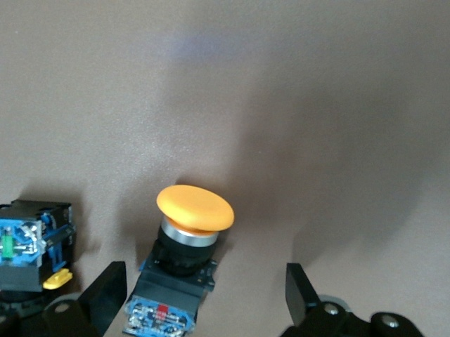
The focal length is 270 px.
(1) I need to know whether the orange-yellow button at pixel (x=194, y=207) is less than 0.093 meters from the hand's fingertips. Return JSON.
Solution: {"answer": true}
